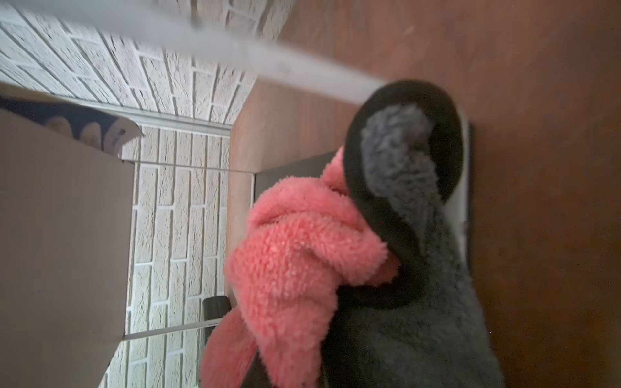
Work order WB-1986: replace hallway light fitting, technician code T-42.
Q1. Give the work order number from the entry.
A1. The work order number is WB-1986.

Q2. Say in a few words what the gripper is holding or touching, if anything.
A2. Unclear; fluffy cloths are close by

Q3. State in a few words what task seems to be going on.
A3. Handling fluffy cloths

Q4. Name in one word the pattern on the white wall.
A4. Brick

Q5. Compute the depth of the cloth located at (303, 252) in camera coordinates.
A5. 65 millimetres

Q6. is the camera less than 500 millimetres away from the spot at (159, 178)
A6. nope

